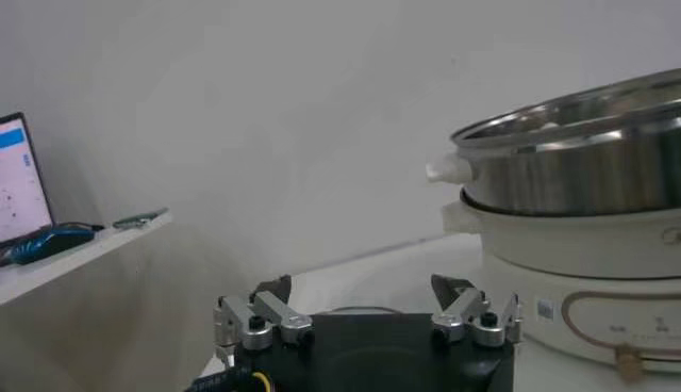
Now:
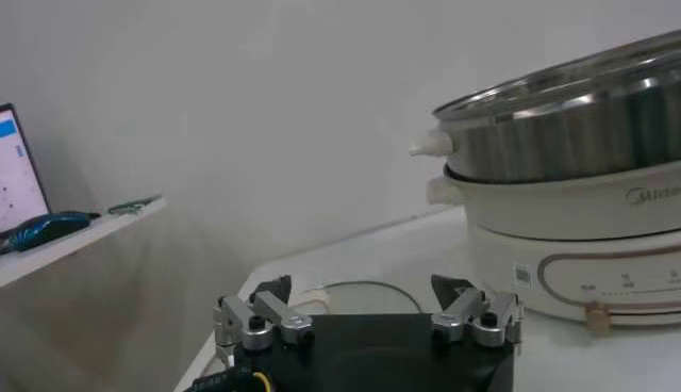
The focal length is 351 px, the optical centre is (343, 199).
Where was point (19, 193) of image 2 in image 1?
[23, 202]
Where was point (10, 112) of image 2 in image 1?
[19, 121]
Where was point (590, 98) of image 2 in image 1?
[619, 134]
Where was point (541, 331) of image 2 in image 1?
[564, 371]
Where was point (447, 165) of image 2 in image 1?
[463, 191]
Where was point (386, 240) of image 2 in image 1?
[394, 262]
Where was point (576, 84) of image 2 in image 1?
[604, 120]
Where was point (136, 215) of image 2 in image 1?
[142, 230]
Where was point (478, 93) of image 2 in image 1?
[495, 117]
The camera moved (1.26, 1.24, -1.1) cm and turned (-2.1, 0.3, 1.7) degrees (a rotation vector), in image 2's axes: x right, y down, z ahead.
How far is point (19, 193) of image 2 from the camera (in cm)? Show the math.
In image 1: (23, 202)
Lens distortion: small
Corrected for the turn = (23, 202) rotated by (2.1, -0.3, -1.7) degrees = (20, 199)
Disparity in y = 199 - 193 = 6 px, too small to triangulate
Depth by eye: about 69.9 cm
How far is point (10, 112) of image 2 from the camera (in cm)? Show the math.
In image 1: (19, 121)
Lens distortion: small
Corrected for the turn = (19, 121) rotated by (2.1, -0.3, -1.7) degrees = (10, 117)
Disparity in y = 117 - 112 = 5 px, too small to triangulate
Depth by eye: about 68.7 cm
